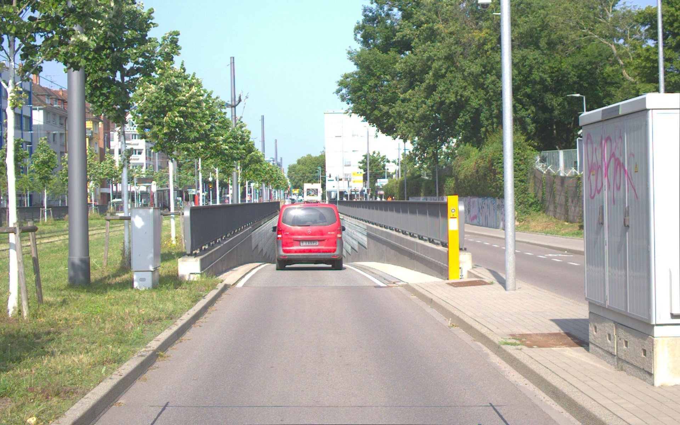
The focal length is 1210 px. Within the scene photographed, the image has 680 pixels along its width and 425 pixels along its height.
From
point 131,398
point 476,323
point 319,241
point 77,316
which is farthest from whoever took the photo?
point 319,241

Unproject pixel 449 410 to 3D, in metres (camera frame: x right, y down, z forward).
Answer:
(0.84, 1.51, 9.09)

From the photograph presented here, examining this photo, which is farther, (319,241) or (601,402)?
(319,241)

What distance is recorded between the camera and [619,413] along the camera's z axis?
27.1 ft

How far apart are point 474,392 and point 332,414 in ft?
5.21

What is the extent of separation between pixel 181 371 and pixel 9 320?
4.89m

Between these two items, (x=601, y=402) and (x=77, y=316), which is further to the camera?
(x=77, y=316)

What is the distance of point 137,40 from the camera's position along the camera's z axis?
81.6ft

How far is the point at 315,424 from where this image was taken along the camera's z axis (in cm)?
848

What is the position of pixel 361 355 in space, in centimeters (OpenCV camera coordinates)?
(25, 149, 1239)

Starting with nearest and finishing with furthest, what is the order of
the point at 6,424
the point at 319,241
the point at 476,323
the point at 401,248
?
the point at 6,424
the point at 476,323
the point at 319,241
the point at 401,248

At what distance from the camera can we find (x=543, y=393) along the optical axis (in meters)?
9.86

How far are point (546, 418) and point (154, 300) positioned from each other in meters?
10.5

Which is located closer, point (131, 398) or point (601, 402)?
point (601, 402)

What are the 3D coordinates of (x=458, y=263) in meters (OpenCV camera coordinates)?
(2.29, 1.05, 23.09)

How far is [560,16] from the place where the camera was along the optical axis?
74690 millimetres

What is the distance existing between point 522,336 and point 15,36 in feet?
23.6

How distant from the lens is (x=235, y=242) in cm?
3393

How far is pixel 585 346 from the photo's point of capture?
12130mm

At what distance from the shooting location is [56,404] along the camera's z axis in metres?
8.54

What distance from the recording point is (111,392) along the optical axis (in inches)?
358

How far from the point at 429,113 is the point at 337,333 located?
2563 inches

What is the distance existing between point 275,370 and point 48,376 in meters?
2.27
